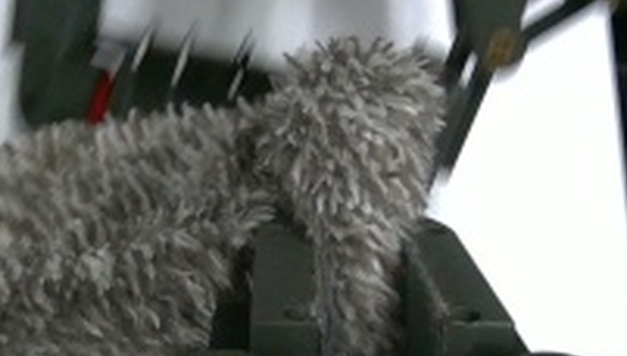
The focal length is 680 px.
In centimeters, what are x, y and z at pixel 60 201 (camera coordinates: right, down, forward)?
(-3.6, 0.3, 9.5)

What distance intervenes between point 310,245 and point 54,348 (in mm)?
37

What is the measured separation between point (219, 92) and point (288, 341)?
78 millimetres

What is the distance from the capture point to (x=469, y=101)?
5.35 inches

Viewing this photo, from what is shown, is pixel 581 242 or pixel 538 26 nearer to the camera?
pixel 538 26

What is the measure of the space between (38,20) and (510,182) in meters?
0.116

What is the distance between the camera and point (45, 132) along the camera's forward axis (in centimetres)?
12.1

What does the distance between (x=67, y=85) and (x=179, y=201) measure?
1.97 inches

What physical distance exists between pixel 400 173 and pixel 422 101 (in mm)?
13

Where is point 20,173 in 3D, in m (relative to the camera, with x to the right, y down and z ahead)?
(-0.043, -0.001, 0.099)

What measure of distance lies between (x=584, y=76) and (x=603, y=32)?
0.058 feet

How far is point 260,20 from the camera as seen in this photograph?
0.179 meters

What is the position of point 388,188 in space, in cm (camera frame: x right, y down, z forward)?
(1.0, 0.2, 8.9)

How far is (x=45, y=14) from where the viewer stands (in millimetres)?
123

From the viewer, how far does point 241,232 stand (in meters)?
0.091

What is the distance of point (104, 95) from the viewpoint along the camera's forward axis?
0.136 m

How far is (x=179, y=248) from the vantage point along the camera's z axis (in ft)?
0.298

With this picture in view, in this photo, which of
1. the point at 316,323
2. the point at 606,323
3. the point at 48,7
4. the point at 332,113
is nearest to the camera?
the point at 316,323

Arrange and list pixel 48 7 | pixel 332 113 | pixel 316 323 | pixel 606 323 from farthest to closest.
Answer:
pixel 606 323
pixel 48 7
pixel 332 113
pixel 316 323

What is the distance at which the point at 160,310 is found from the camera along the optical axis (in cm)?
8.9

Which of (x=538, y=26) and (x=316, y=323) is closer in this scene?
(x=316, y=323)

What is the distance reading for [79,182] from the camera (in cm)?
9.8

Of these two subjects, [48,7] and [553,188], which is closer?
[48,7]
